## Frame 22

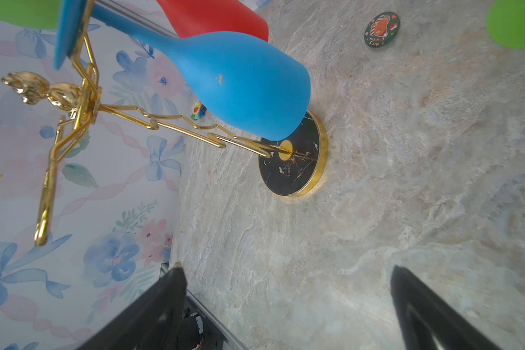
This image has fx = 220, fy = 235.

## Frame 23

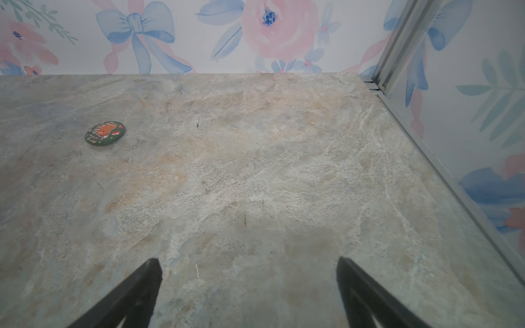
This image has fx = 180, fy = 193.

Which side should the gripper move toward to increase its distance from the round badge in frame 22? left
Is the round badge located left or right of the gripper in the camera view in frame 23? left
